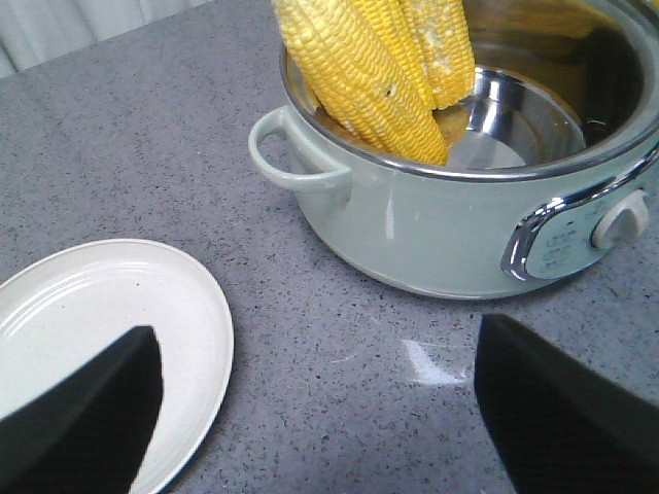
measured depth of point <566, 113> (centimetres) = 38.6
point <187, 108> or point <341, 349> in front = point <341, 349>
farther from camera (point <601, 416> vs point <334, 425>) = point <334, 425>
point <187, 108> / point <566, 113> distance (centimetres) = 35.2
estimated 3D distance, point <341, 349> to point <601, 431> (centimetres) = 27.9
